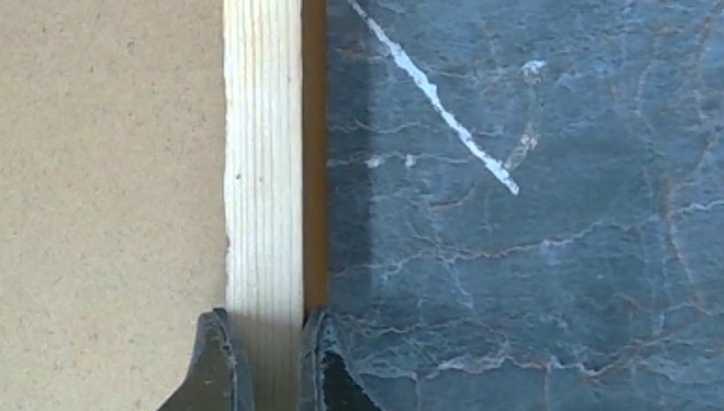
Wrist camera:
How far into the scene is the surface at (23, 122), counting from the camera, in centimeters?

The depth is 16.1 cm.

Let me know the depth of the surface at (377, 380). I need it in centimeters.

Looks like 15.9 cm.

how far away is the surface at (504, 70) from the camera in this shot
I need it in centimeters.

It's roughly 15.7 cm from the lens.

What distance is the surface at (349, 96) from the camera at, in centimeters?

16.2 cm from the camera.

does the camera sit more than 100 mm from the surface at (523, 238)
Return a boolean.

True

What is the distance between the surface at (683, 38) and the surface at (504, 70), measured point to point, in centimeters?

My estimate is 3.2 cm.

